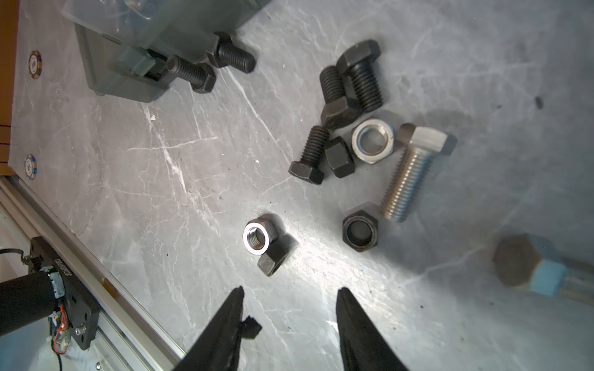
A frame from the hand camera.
is the gripper right of the silver screw at pixel 408,179 no
Suppose you drive the end effector forward by 4.9 cm. Would you still come up short of the small silver nut at pixel 256,237? yes
How far would my fingertips travel in a straight line to get to the black nut at pixel 273,258 in centimeters? 5.1
Looking at the image, is the small silver nut at pixel 256,237 situated on the gripper's left or right? left
